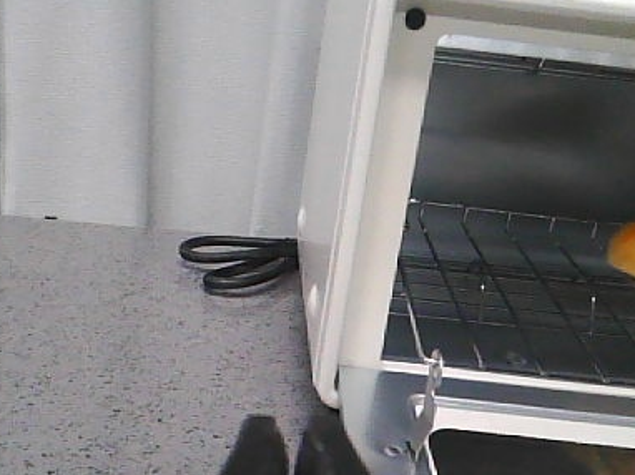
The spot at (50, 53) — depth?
About 0.564 m from the camera.
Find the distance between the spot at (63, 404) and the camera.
It's about 0.378 m away.
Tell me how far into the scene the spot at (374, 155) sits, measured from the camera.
Depth: 0.316 m.
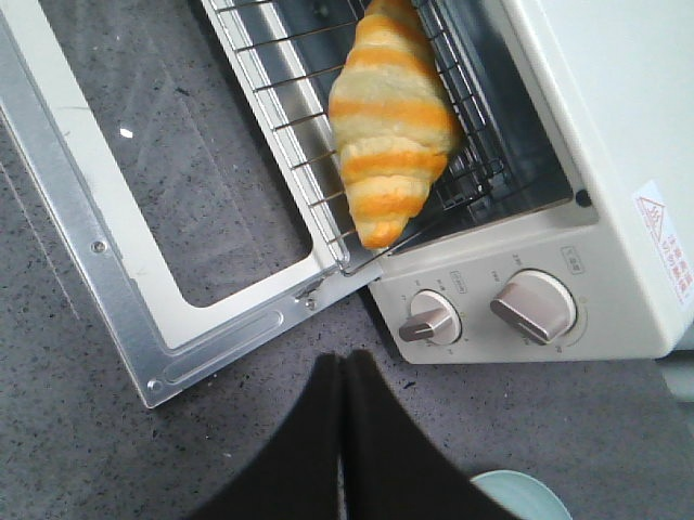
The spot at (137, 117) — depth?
About 0.325 m from the camera.
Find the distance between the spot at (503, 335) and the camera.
It's about 0.284 m away.
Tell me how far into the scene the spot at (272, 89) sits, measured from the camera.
Depth: 0.339 m.
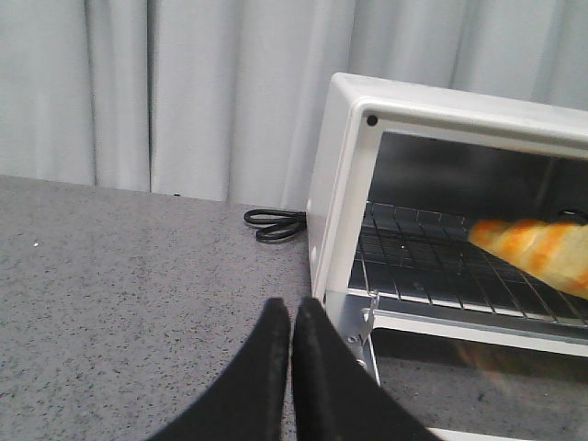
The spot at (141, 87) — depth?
About 0.583 m from the camera.
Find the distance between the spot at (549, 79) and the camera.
It's about 0.596 m away.
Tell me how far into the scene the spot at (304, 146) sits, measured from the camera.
Depth: 0.612 m.
